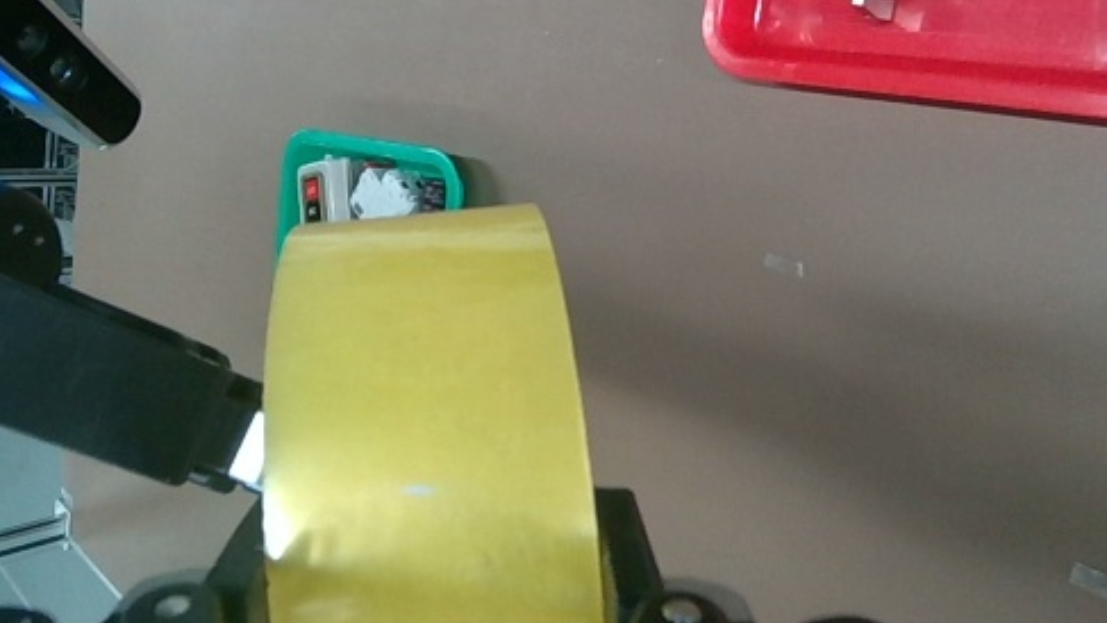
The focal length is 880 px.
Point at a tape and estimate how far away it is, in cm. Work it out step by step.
Pixel: (435, 594)
Edge pixels: (263, 501), (590, 476)
Size in pixels = √((590 - 263)² + (501 - 476)²) = 328 px
Physical size ≈ 5.5 cm
Distance from the camera = focal length · physical size / size in pixels = 880 · 5.5 / 328 = 14.8 cm
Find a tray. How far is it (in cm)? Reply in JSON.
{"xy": [1051, 32], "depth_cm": 47.3}
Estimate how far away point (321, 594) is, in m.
0.14
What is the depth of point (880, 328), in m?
0.54
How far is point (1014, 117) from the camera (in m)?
0.49
